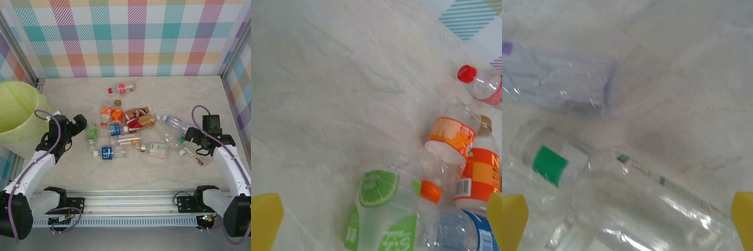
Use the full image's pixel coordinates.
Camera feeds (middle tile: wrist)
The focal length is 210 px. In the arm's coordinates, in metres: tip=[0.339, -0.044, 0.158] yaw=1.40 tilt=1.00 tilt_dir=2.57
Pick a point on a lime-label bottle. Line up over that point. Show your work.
Lime-label bottle: pixel (380, 214)
Going straight down, the gripper lands at: (311, 213)
Error right in the picture ~ 0.047 m
Error up in the picture ~ -0.002 m
Picture right, in the arm's axes = (cos(yaw), sin(yaw)) = (cos(1.40), sin(1.40)) = (0.170, 0.985)
Picture up, in the arm's axes = (-sin(yaw), cos(yaw)) = (-0.985, 0.170)
Move = error right * picture right + error up * picture up = 0.047 * (0.170, 0.985) + (-0.002) * (-0.985, 0.170) = (0.010, 0.046) m
New position = tip + move = (0.339, -0.044) + (0.010, 0.046) = (0.349, 0.002) m
Length of the move = sqrt(0.010**2 + 0.046**2) = 0.047 m
Lined up before the move (within 0.02 m)? 0.047 >= 0.02, so no
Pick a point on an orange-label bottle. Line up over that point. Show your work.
Orange-label bottle: pixel (451, 137)
Going straight down, the gripper lands at: (311, 213)
Error right in the picture ~ 0.154 m
Error up in the picture ~ 0.091 m
Picture right, in the arm's axes = (cos(yaw), sin(yaw)) = (cos(1.40), sin(1.40)) = (0.170, 0.985)
Picture up, in the arm's axes = (-sin(yaw), cos(yaw)) = (-0.985, 0.170)
Move = error right * picture right + error up * picture up = 0.154 * (0.170, 0.985) + 0.091 * (-0.985, 0.170) = (-0.063, 0.167) m
New position = tip + move = (0.339, -0.044) + (-0.063, 0.167) = (0.276, 0.123) m
Length of the move = sqrt((-0.063)**2 + 0.167**2) = 0.178 m
Lined up before the move (within 0.02 m)? 0.178 >= 0.02, so no
